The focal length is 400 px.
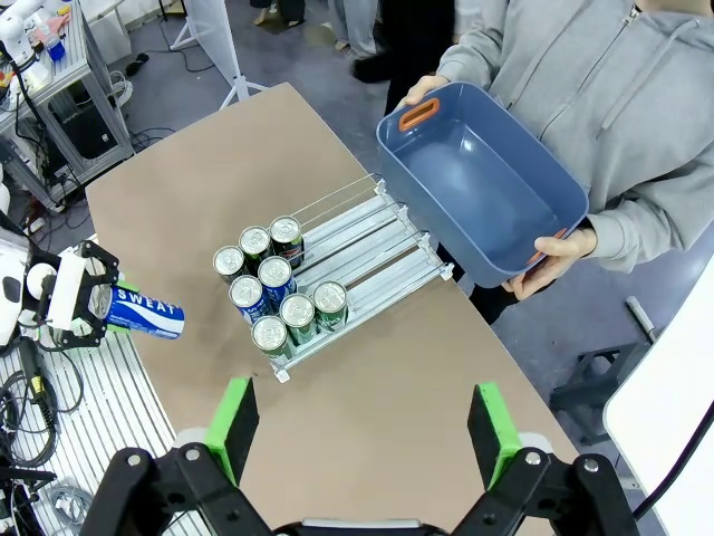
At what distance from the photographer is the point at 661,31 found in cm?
31.9

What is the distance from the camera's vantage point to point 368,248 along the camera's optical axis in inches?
30.61

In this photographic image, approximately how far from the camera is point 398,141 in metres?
0.593

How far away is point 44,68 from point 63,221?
86.5 cm

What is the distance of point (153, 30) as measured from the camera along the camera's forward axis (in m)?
2.384

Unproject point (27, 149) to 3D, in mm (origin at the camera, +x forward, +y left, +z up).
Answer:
(1603, 1834, 722)

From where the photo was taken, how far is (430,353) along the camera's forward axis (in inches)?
27.87

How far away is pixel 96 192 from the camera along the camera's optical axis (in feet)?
2.675

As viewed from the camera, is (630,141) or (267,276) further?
(267,276)

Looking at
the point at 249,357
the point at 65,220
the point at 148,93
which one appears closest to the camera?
the point at 249,357

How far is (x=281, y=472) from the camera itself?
2.034ft

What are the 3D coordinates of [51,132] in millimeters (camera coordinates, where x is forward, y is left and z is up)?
(1343, 1370, 658)

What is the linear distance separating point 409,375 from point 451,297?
171 mm

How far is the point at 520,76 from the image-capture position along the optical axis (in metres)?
0.541

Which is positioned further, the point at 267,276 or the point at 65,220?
the point at 65,220

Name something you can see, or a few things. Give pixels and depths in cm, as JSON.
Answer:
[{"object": "dispenser", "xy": [379, 239], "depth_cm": 78.6}, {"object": "held can", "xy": [143, 314], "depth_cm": 49.2}]

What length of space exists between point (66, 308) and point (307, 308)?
0.339 metres

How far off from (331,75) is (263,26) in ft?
2.629
